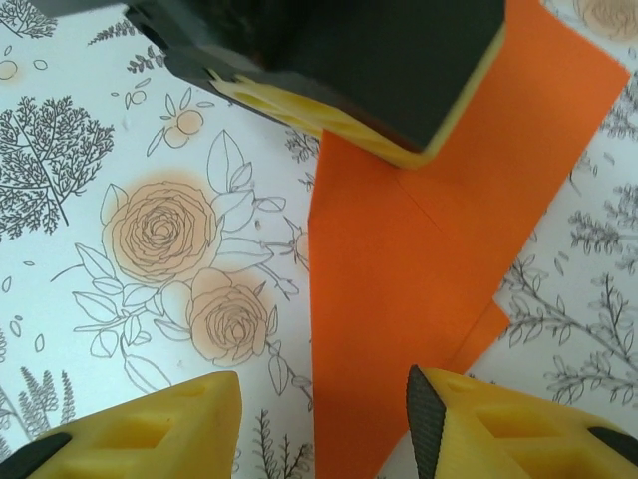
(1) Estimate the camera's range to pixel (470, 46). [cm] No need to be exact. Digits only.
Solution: 8
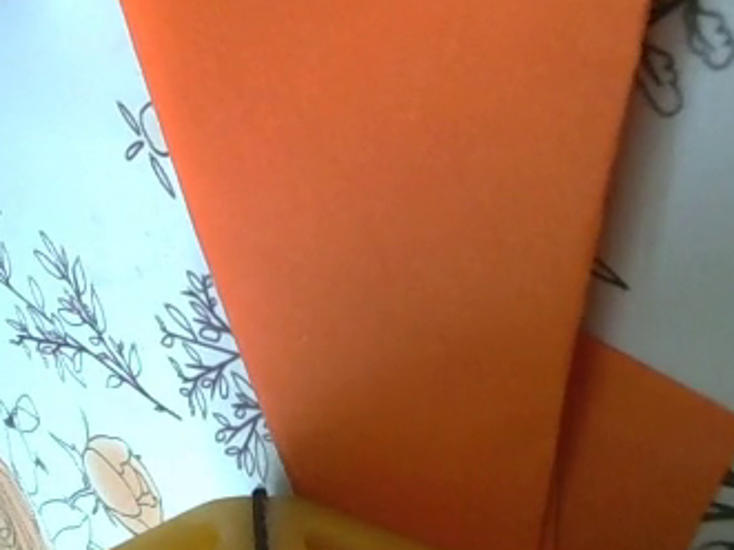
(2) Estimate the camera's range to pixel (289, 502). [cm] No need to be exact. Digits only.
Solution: 9
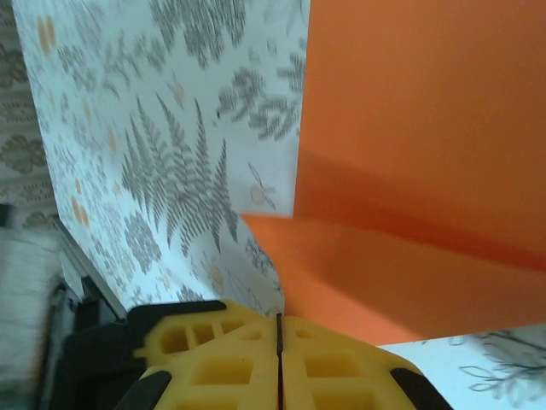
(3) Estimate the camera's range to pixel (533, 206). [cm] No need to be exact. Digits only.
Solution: 7
